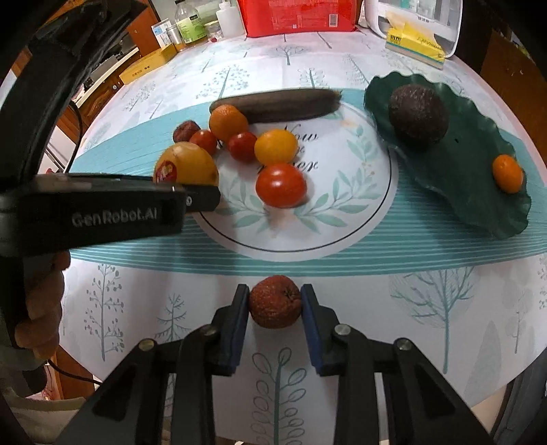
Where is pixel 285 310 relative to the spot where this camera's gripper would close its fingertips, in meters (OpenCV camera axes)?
(0.005, 0.001, -0.029)

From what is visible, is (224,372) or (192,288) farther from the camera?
(192,288)

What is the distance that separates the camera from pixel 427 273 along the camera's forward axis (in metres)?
0.12

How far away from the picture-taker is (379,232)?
5.56 inches

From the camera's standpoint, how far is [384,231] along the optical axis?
0.14 metres

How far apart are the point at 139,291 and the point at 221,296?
0.274 ft

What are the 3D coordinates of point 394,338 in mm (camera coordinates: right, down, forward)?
(82, 70, 113)

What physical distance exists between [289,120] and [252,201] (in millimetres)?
103

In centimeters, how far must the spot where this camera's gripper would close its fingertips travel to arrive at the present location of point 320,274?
3.3

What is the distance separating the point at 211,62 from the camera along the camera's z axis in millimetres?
307

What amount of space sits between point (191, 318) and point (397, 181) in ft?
0.66

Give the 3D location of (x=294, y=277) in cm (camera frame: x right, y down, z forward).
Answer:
(1.4, 2.8, 14.0)

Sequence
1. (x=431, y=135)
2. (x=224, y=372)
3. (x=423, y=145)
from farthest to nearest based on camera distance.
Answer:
(x=423, y=145) → (x=431, y=135) → (x=224, y=372)

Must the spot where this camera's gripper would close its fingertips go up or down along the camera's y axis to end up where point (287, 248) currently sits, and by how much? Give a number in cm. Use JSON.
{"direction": "up", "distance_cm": 2.8}

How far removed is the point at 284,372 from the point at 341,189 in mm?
141

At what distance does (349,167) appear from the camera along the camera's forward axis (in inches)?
6.46

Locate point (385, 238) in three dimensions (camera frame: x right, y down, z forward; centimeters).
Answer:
(8.2, 0.2, 13.9)

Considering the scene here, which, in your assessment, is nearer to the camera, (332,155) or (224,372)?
(224,372)

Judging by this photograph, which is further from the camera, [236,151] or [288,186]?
[236,151]

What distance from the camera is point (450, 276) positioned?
0.12 meters

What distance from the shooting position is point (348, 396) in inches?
1.65

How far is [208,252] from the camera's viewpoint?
15.6 cm

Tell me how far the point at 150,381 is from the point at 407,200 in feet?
0.64

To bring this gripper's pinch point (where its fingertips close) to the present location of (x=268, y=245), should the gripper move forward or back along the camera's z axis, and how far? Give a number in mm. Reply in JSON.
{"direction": "forward", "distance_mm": 22}

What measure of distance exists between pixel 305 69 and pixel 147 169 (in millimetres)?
262

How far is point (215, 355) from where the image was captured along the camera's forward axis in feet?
0.21

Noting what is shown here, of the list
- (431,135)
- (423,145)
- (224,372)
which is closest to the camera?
(224,372)
